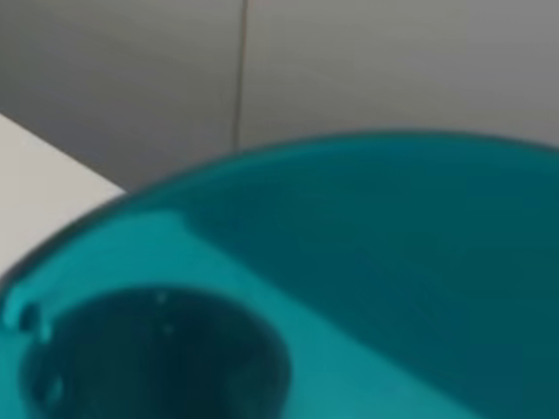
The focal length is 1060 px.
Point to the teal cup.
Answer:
[495, 311]

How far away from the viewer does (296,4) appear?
0.59 meters

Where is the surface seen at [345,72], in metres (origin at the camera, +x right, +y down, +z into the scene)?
(0.036, -0.075, 0.583)

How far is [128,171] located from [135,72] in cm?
7.6

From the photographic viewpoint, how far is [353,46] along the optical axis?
573 millimetres

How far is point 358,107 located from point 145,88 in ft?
0.56

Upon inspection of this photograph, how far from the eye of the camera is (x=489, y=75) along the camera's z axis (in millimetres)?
530

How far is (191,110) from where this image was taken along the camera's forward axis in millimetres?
675

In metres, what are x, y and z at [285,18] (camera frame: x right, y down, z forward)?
(0.003, -0.107, 0.594)

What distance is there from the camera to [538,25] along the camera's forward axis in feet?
1.65

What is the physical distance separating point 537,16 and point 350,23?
0.354ft

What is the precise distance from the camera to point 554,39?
0.50 meters

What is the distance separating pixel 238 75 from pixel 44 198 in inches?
6.15

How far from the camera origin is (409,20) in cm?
54.6

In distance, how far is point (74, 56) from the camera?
29.02 inches
